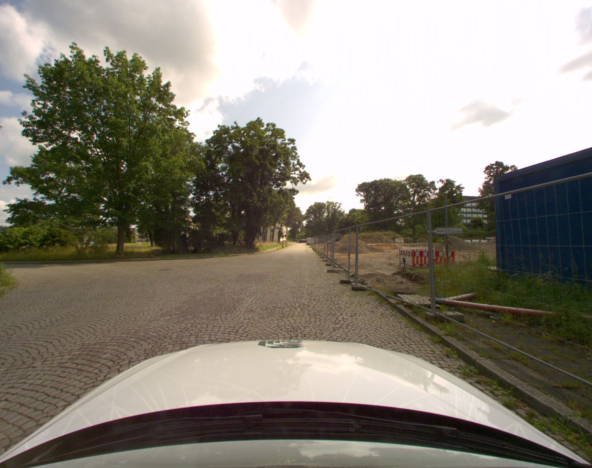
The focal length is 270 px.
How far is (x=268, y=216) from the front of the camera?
35.0m

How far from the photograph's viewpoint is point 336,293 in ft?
24.4

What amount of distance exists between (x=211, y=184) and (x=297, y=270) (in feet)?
78.3

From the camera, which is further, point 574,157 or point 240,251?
point 240,251

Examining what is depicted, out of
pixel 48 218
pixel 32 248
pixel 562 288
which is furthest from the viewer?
pixel 48 218

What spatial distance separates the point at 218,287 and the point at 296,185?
3170 centimetres

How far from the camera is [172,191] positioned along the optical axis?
98.1 ft

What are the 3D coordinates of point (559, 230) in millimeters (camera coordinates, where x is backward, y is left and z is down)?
(-6154, -5539, -70)

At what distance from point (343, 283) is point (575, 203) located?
722cm

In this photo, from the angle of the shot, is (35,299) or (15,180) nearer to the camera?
(35,299)

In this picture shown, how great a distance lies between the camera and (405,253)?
1654 cm

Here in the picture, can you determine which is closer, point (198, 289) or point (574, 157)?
point (574, 157)

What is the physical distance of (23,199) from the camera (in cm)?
3900

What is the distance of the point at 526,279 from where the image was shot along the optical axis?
19.1 ft

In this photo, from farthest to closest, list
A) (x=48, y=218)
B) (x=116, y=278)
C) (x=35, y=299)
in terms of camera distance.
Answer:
1. (x=48, y=218)
2. (x=116, y=278)
3. (x=35, y=299)

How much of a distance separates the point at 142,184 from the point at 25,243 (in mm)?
19018

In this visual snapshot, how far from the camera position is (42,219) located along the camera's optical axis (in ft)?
110

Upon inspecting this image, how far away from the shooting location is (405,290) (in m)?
7.10

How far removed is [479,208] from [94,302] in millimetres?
8473

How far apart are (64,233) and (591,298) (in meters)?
43.2

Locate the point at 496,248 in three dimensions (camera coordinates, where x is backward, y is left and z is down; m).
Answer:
(-7.14, -4.98, 0.37)

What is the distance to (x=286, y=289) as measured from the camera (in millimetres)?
8196

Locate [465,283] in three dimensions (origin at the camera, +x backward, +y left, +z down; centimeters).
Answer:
(-689, -408, 121)
